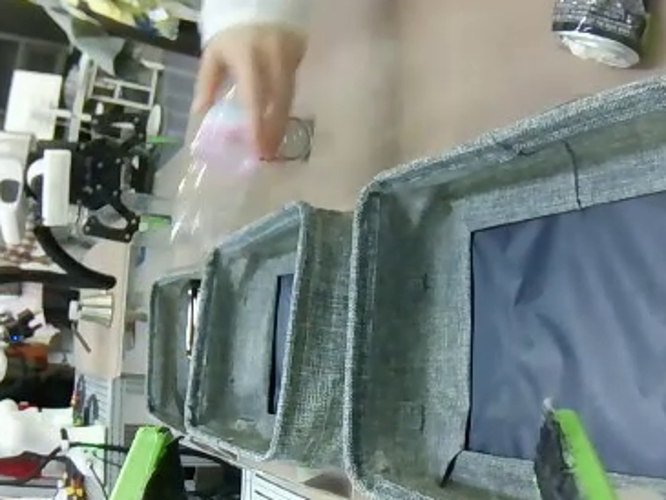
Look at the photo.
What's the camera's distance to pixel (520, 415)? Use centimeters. 41.6 cm
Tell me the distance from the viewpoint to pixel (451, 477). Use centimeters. 46.1 cm
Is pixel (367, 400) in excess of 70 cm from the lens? no
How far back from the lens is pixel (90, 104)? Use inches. 188.7 in
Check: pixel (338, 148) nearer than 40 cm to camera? no
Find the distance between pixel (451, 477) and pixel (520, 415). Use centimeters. 8.2 cm
